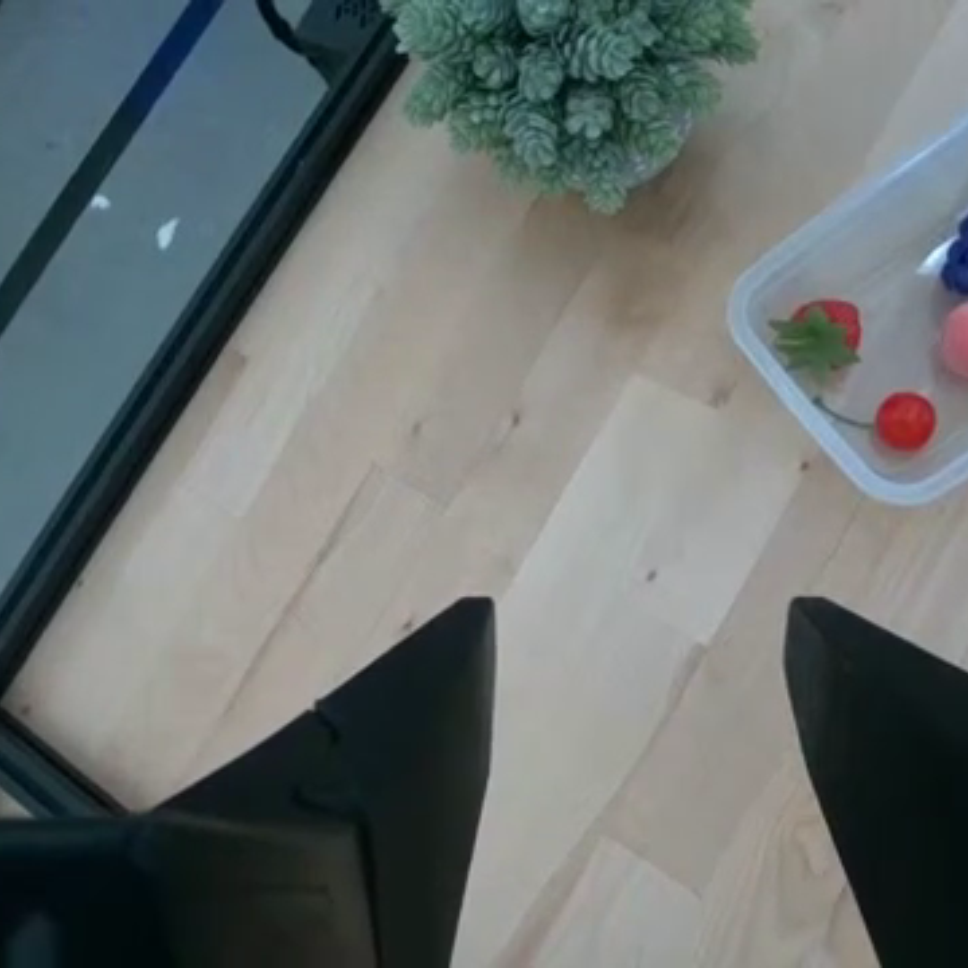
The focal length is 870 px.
(1) To centre the small strawberry at pixel (816, 345) in the next shot, should the wrist yaw left or right?
Solution: right
(2) If only the left half of the picture were kept, would the small strawberry at pixel (816, 345) be cropped out?
Solution: yes
(3) Which direction of camera yaw, right or left, would take the tiny red cherry at pixel (904, 420) farther from the middle of the image?
Solution: left
